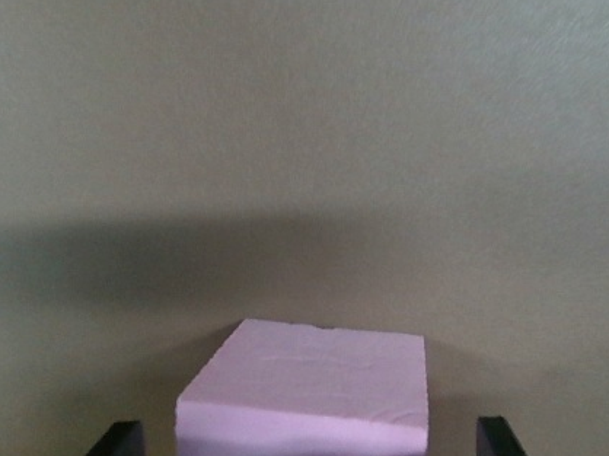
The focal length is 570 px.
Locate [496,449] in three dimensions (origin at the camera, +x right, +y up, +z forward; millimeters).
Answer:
(44, -51, 128)

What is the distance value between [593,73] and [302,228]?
0.333ft

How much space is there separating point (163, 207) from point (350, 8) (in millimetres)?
88

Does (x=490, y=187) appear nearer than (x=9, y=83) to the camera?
Yes

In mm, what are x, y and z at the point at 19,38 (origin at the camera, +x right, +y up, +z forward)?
(-93, 62, 190)

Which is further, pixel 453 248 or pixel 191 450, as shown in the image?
pixel 453 248

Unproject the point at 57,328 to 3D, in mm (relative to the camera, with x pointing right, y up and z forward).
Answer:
(-87, -36, 208)

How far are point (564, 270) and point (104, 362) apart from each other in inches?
6.34

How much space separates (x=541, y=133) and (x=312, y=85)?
0.07 meters

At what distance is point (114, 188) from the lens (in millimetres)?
194

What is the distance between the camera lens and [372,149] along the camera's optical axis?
0.18 m

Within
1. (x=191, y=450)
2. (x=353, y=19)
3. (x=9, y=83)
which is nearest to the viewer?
(x=191, y=450)

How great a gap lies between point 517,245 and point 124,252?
0.13 m

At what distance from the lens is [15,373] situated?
0.703 ft

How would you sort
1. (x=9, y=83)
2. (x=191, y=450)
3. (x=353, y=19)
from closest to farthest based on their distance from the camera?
(x=191, y=450) → (x=353, y=19) → (x=9, y=83)

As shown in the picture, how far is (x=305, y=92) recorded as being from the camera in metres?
0.18

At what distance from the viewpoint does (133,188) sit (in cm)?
19.3

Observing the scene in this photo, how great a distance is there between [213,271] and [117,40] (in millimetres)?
81

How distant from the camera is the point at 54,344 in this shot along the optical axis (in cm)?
20.9

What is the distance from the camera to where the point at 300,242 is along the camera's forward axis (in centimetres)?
18.6

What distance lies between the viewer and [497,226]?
17.5cm

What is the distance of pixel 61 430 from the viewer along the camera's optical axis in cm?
21.5
